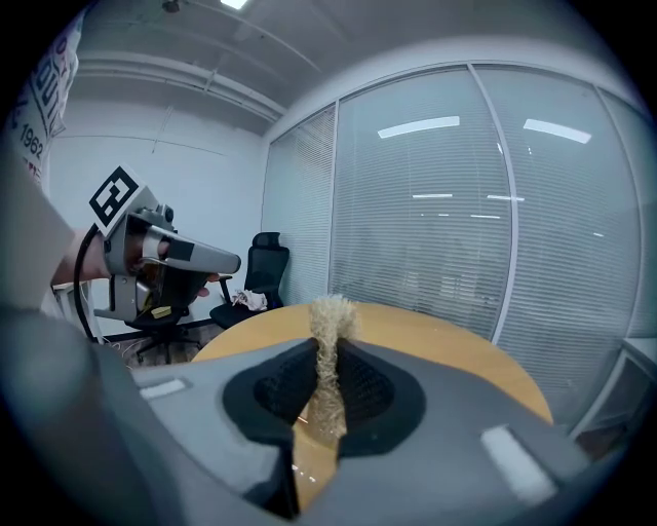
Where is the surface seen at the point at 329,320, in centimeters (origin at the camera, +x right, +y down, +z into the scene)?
(-0.1, 4.0, 10.4)

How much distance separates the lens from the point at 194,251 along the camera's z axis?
0.126m

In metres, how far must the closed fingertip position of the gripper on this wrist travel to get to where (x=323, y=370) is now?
0.024

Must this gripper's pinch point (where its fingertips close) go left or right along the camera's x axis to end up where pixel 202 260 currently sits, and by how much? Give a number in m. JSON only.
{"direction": "left", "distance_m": 0.125}

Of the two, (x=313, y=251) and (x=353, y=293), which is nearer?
(x=353, y=293)

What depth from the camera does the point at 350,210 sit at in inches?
41.87

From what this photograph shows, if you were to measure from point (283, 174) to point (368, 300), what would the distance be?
156.4 cm

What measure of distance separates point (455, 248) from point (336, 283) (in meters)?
0.816

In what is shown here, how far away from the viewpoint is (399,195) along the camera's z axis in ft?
2.763

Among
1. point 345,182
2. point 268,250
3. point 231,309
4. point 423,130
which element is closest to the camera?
point 423,130

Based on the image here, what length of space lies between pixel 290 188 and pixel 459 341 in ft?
5.737

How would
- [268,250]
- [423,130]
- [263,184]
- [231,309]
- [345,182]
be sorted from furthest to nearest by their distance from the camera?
[263,184], [268,250], [231,309], [345,182], [423,130]

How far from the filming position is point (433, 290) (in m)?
0.750

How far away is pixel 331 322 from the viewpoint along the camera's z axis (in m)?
0.103

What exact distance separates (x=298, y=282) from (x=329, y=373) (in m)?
1.414

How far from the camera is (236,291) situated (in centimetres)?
139.2

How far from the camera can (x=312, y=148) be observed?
1269mm

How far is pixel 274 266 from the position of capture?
4.830ft

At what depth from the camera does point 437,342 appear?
47.2cm

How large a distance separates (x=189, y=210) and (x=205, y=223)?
252mm

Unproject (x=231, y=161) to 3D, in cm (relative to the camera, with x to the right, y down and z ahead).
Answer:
(-130.1, -132.4, 161.6)

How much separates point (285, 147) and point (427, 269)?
74.83 inches

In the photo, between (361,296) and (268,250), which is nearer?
(361,296)

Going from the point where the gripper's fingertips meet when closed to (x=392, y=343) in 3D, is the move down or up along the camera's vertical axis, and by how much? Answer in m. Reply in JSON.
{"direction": "down", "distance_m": 0.228}

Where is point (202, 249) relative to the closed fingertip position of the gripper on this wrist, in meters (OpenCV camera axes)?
(-0.124, -0.067, 0.025)

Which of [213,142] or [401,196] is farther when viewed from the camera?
[213,142]

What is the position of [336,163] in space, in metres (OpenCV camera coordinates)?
(0.043, -0.786, 1.110)
